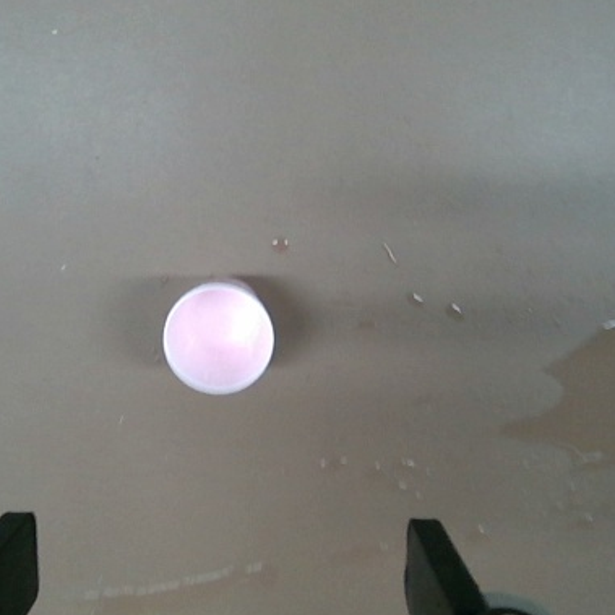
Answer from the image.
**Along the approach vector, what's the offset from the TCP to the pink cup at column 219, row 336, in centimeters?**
28.7 cm

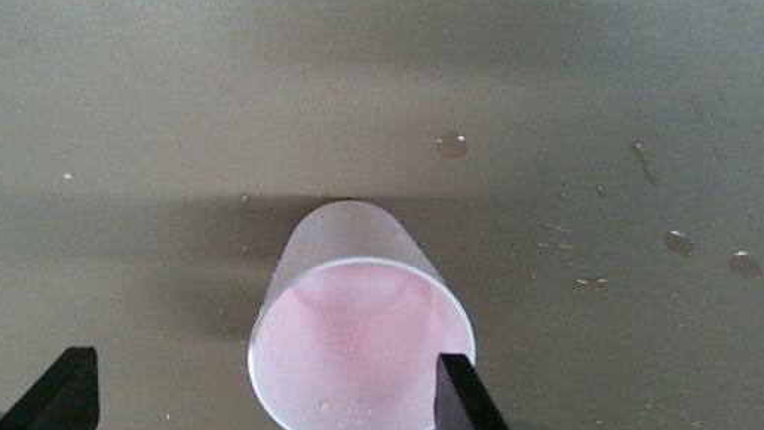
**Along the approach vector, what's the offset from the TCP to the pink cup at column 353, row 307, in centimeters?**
11.1 cm

